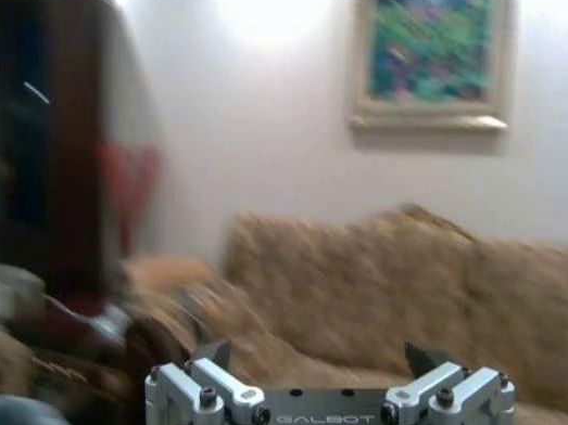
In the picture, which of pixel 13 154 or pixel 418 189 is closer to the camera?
pixel 418 189

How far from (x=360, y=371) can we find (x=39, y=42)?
2431 millimetres

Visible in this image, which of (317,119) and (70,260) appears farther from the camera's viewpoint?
(70,260)

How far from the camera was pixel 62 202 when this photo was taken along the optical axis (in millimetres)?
2373

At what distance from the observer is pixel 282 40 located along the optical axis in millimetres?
2164

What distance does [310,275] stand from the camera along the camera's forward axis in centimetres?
179.7

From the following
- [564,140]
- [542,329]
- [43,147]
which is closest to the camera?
[542,329]

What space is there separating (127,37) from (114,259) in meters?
1.22

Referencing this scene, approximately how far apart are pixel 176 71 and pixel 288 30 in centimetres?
79.6

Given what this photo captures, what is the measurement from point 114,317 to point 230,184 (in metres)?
0.92

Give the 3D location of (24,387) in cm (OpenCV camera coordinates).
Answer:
(-93.8, 47.7, 128.7)

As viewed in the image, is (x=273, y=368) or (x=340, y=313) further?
(x=340, y=313)

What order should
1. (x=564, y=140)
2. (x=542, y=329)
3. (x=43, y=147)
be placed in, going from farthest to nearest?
(x=43, y=147) → (x=564, y=140) → (x=542, y=329)

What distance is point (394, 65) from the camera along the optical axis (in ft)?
6.35

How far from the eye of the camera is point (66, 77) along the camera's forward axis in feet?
7.76

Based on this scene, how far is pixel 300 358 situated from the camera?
1703 millimetres

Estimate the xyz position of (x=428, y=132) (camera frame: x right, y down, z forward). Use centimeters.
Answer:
(78.0, -32.1, 189.8)

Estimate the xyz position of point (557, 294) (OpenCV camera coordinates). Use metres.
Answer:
(1.129, 0.253, 1.405)

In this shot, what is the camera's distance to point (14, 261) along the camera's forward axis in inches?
95.44

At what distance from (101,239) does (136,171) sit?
557 mm

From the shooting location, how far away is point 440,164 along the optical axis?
6.160 ft

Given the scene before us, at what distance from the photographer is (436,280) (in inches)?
62.99

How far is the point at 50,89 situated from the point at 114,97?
398 millimetres
